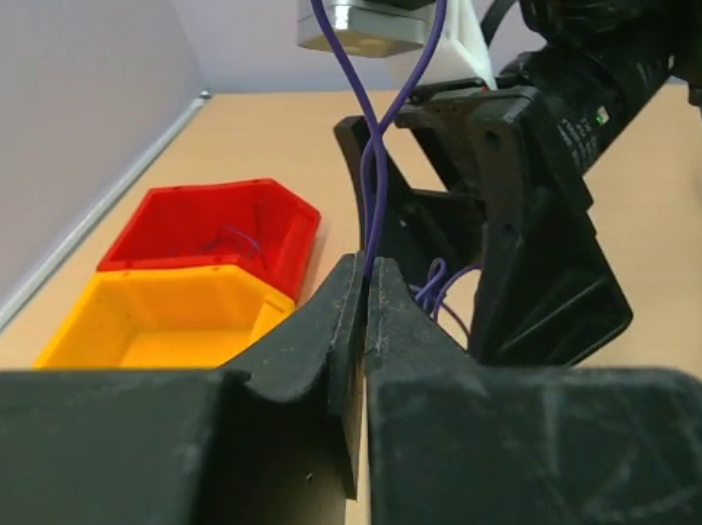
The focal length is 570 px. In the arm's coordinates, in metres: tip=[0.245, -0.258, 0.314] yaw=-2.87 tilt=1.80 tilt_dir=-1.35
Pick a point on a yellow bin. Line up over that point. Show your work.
Yellow bin: pixel (181, 318)
Spot straight below the gripper: below the image
Gap right in the image ≈ -0.246 m
Gap up in the image ≈ 0.247 m
Image right, in the arm's axes = (cos(yaw), sin(yaw)) = (cos(-2.87), sin(-2.87)) = (-0.963, -0.268)
Image up, in the arm's axes = (-sin(yaw), cos(yaw)) = (0.268, -0.963)
Move = gap right × image right + gap up × image up = -0.246 × (-0.963, -0.268) + 0.247 × (0.268, -0.963) = (0.303, -0.172) m
Goal = tip + move = (0.245, -0.258) + (0.303, -0.172) = (0.548, -0.430) m
Distance to move = √(0.303² + (-0.172)²) = 0.348 m
Lined up to begin with (within 0.02 m)? 0.348 ≥ 0.02, so no
